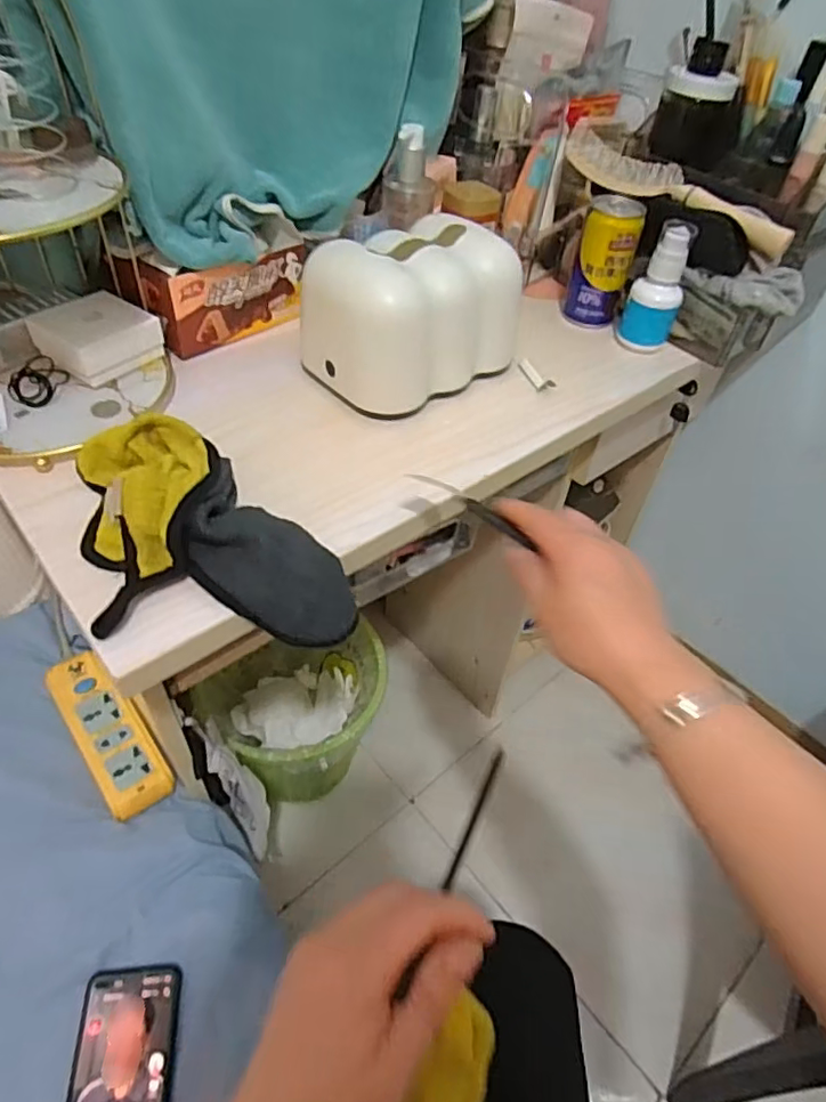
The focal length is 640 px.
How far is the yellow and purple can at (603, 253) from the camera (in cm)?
67.1
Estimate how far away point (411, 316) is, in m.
0.52
